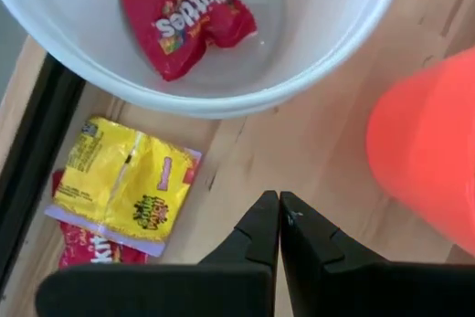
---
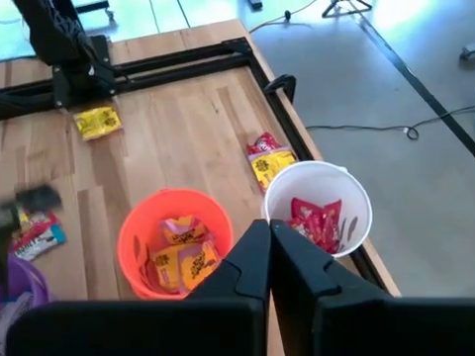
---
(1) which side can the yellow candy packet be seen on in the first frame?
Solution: left
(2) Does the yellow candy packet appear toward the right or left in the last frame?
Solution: left
